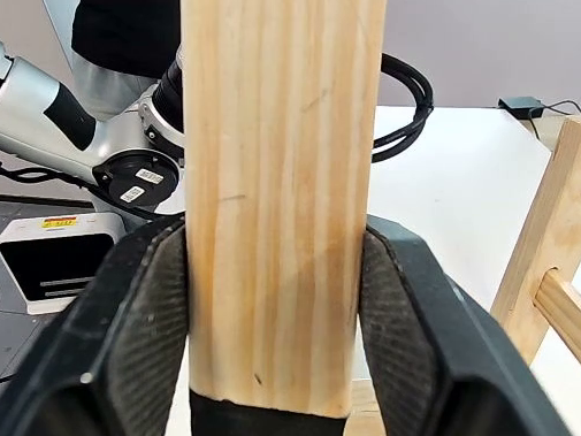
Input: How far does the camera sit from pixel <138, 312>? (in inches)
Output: The depth is 2in.
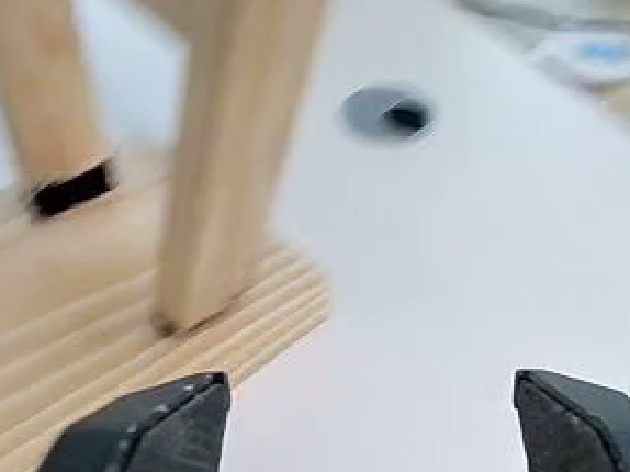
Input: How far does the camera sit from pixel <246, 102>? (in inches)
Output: The depth is 7in.
